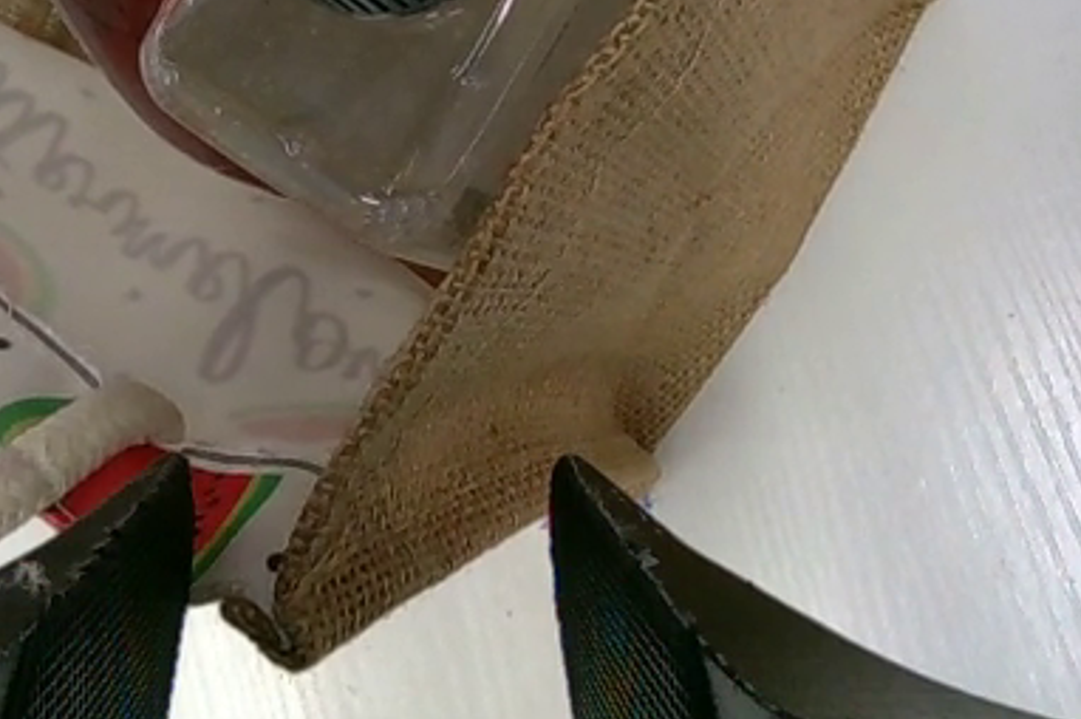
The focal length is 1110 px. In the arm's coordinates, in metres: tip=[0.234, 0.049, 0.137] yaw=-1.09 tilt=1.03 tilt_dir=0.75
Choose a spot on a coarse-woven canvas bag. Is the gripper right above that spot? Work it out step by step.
Coarse-woven canvas bag: pixel (386, 426)
Where the gripper would land: (368, 471)
Offset right in the image ≈ 0.009 m
Offset up in the image ≈ 0.005 m
Image right, in the arm's axes = (cos(yaw), sin(yaw)) = (cos(-1.09), sin(-1.09)) = (0.462, -0.887)
Image up, in the arm's axes = (-sin(yaw), cos(yaw)) = (0.887, 0.462)
Move = offset right * image right + offset up * image up = 0.009 * (0.462, -0.887) + 0.005 * (0.887, 0.462) = (0.009, -0.006) m
New position = tip + move = (0.234, 0.049) + (0.009, -0.006) = (0.243, 0.043) m
Length of the move = sqrt(0.009^2 + (-0.006)^2) = 0.011 m
Lined up (within 0.02 m)? 0.011 < 0.02, so yes
